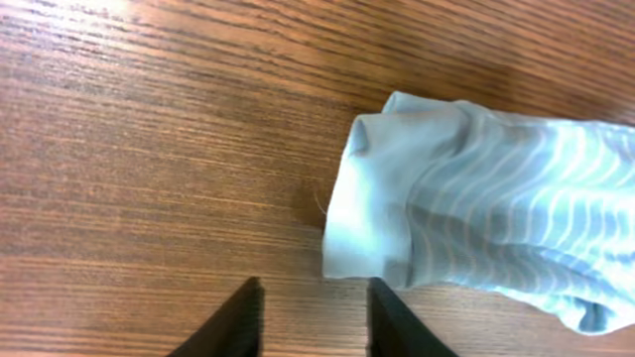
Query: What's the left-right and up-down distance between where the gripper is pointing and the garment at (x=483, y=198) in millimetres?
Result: right by 67 mm and up by 9 mm
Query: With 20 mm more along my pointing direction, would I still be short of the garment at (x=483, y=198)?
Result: yep
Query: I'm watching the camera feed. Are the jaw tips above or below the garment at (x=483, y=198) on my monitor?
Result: below
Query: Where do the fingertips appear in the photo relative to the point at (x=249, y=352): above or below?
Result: above
